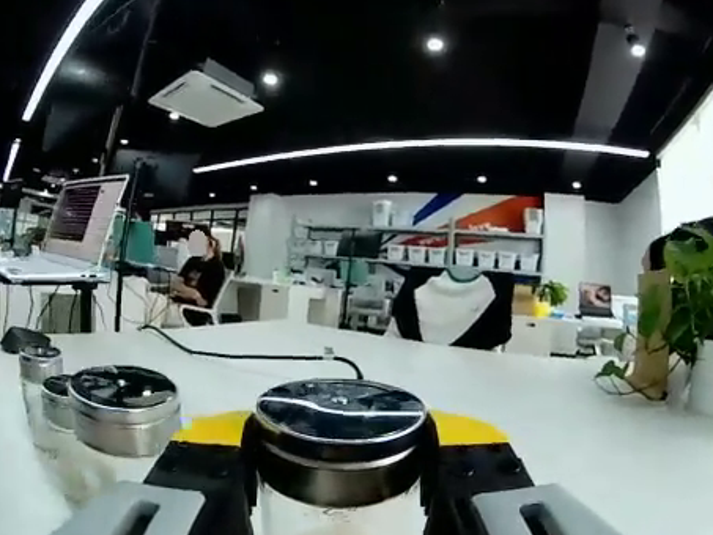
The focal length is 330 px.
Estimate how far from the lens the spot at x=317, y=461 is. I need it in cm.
About 7.8 cm.
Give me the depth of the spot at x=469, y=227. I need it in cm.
495.9 cm or so.
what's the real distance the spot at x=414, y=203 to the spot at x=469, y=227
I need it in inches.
Estimated: 39.1 in.
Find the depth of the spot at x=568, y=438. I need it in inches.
I'd estimate 12.8 in.
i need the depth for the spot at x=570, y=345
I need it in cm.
It's 287.0 cm away.
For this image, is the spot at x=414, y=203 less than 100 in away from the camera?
No
